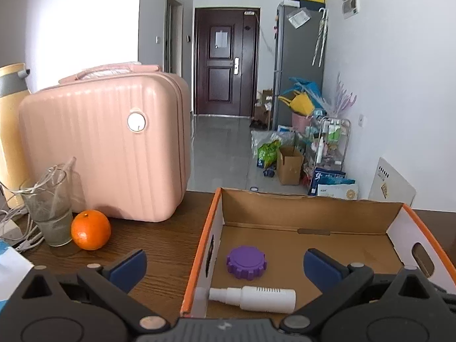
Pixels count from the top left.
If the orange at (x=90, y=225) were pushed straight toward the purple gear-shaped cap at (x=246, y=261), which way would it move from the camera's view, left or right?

right

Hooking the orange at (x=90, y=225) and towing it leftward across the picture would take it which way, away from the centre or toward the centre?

away from the centre

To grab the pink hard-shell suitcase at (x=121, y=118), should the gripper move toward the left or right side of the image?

left

